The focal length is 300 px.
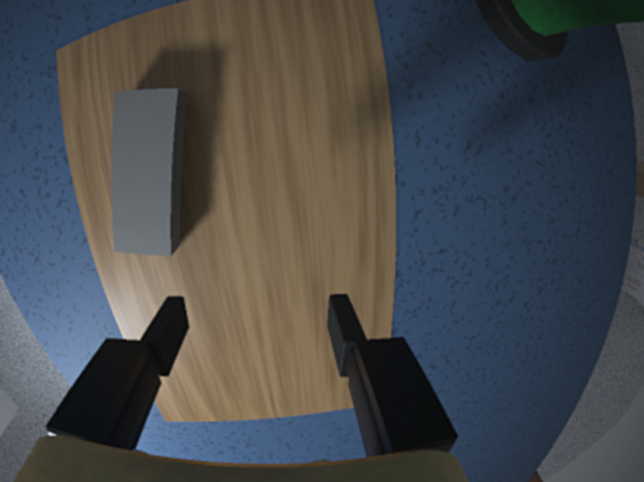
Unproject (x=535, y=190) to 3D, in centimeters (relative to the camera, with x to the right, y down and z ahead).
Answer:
(17.7, -4.5, 20.6)

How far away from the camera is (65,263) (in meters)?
0.162

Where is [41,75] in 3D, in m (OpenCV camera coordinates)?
(-0.182, -0.123, 0.119)

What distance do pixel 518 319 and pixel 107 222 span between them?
35.4cm

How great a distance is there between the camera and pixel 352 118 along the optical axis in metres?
0.169

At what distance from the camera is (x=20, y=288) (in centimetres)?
15.8

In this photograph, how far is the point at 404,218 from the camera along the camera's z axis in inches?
7.65

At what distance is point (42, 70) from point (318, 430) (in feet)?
1.250

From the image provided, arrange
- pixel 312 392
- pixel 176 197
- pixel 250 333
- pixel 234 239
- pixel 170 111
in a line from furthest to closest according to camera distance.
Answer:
pixel 312 392, pixel 250 333, pixel 234 239, pixel 176 197, pixel 170 111

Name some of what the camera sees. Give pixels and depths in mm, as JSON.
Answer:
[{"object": "block", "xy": [146, 170], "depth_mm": 139}]

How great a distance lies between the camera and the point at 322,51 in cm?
15.4

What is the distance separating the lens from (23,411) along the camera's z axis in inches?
34.31

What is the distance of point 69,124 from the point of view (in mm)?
136

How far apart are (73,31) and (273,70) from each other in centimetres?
14.3

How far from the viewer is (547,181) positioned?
20.5 cm

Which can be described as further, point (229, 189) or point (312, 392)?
point (312, 392)

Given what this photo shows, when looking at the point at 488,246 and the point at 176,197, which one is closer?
the point at 176,197

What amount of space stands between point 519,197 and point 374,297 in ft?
0.468
